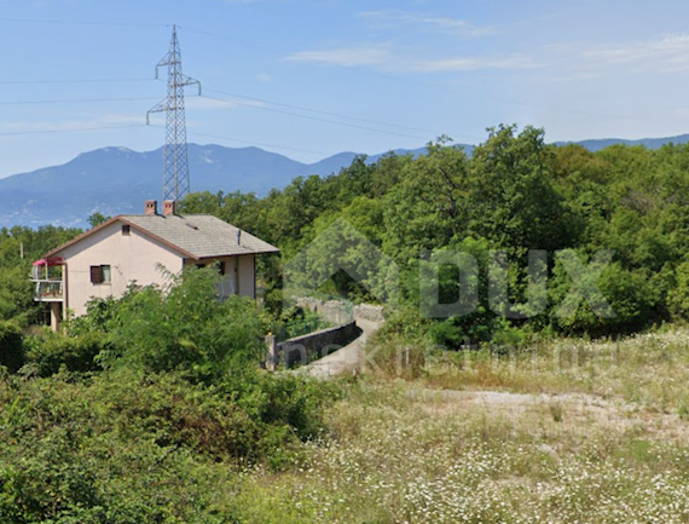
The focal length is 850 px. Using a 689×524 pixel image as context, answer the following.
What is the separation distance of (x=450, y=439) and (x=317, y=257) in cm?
3617

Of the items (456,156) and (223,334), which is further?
(456,156)

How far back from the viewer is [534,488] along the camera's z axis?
39.8ft

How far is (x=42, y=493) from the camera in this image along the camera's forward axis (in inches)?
294

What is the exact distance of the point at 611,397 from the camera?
20.3m

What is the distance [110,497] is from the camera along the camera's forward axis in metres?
7.65

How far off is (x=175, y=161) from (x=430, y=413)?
4091 cm

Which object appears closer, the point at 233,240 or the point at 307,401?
the point at 307,401

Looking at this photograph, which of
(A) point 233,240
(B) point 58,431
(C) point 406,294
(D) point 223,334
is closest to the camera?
(B) point 58,431

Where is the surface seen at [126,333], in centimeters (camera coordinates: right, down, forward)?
(-410, 139, 1690)

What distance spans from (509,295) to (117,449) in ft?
79.1

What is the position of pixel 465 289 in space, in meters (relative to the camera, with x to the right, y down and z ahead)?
(4.54, 1.05, 31.32)

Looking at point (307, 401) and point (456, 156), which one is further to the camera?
point (456, 156)

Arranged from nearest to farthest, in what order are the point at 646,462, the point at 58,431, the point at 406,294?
the point at 58,431 → the point at 646,462 → the point at 406,294

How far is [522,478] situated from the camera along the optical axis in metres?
13.1

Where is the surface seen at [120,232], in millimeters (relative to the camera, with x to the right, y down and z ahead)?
(-10753, -1351, 43359)

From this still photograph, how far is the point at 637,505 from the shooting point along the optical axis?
10.8 meters

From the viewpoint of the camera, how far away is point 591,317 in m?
32.1

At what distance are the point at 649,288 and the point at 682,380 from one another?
12918 mm

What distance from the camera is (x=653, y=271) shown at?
3559 centimetres

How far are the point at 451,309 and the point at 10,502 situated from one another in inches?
971

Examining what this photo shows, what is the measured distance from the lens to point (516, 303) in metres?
32.3

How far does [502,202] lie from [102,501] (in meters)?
29.5
